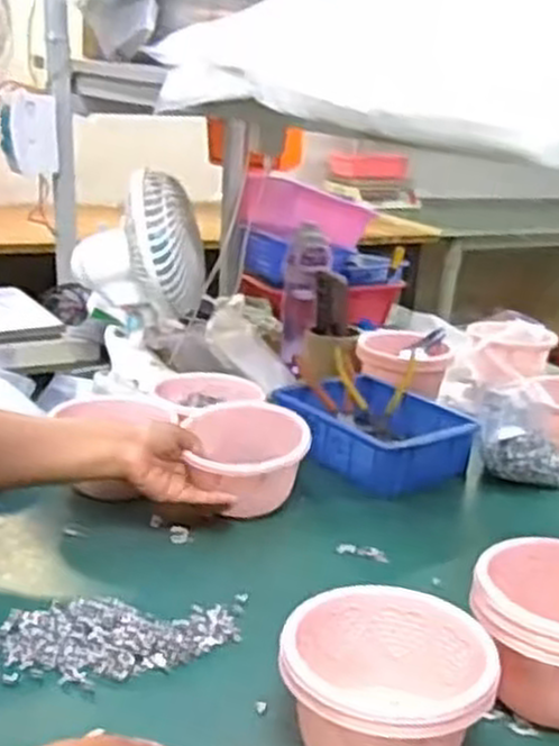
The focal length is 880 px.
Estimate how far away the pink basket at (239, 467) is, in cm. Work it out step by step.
Edges: (184, 456), (306, 455)
Physical size ≈ 14.1 cm
Apparent size = √((306 − 184)² + (456 − 455)²) = 122 px
Distance = focal length × physical size / apparent size = 880 × 14.1 / 122 = 101.7 cm
